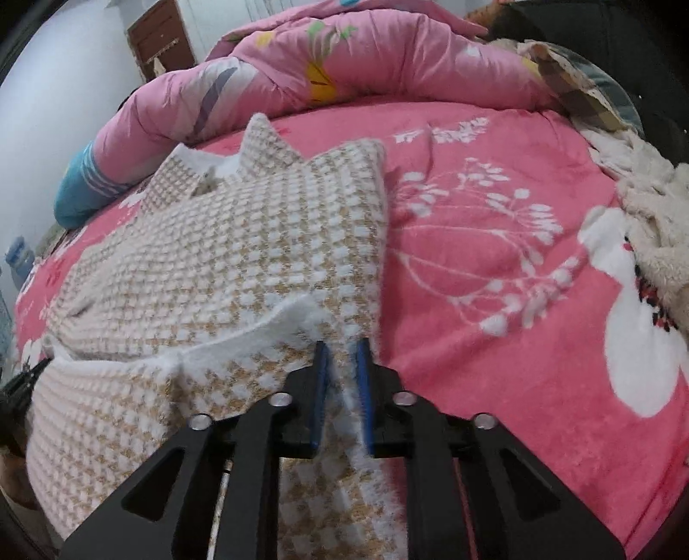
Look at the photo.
Input: Are the camera and the spot at <479, 196> less than 35 cm apart? Answer yes or no.
Output: Yes.
Input: What's the camera's distance to the spot at <500, 181>? Use a full sentence.
Output: The picture puts the spot at <500, 181> at a depth of 19.8 cm.
Input: Taking 20 cm as the threshold, is the spot at <476, 252> beyond it from the camera? Answer yes or no.
Output: No.
Input: Which is further off, the spot at <502, 255> or the spot at <144, 228>? Use a full sentence.
Output: Checking the spot at <502, 255> against the spot at <144, 228>, the farther from the camera turns out to be the spot at <144, 228>.
Input: Find the depth of the spot at <166, 301>. Use a full sentence.
Output: The spot at <166, 301> has a depth from the camera of 14.7 cm.
